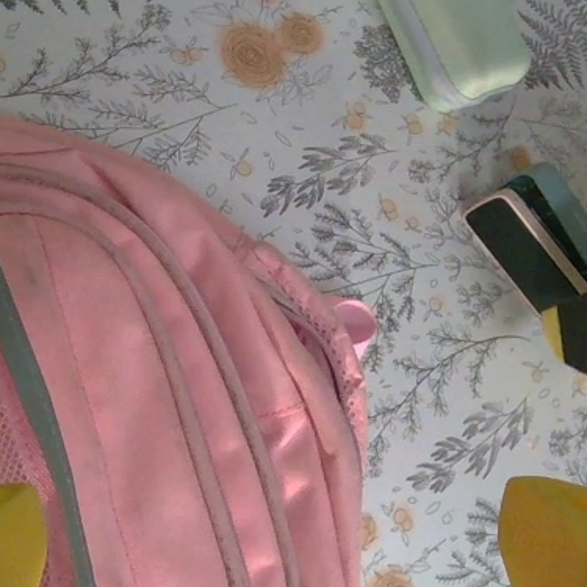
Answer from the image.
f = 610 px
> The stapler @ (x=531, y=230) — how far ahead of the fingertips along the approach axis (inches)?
11.1 in.
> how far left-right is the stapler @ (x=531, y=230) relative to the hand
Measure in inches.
Right by 6.5 in.
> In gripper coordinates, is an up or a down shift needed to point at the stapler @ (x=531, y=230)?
Down.
